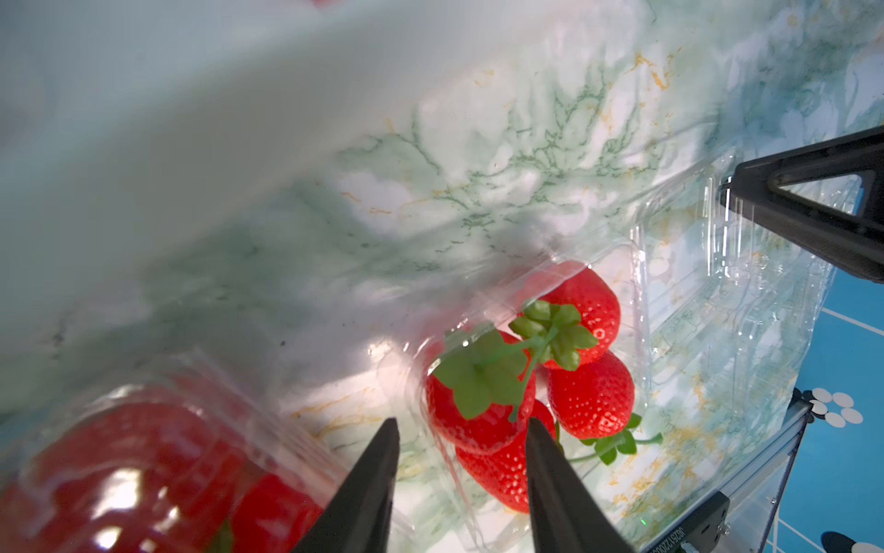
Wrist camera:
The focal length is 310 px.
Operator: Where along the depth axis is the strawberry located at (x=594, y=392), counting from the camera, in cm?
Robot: It's about 13.3 centimeters away.
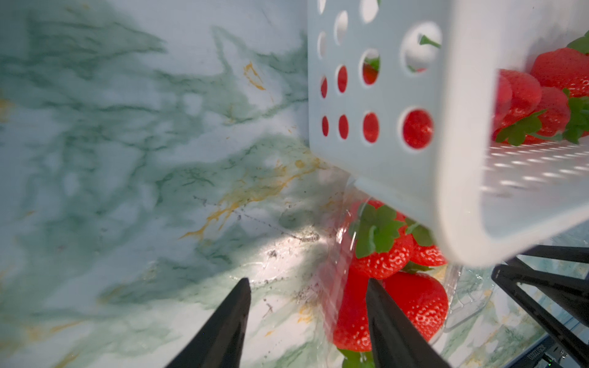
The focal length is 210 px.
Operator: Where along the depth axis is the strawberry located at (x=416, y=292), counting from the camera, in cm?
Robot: It's about 12.6 centimeters away.
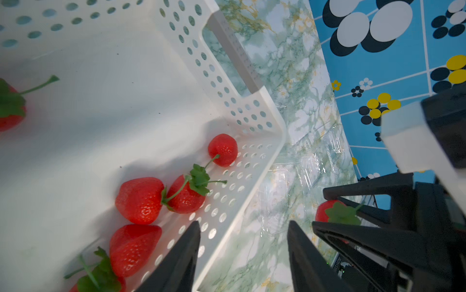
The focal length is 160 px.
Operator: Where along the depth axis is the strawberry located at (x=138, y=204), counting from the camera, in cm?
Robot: It's about 14.8 centimeters away.
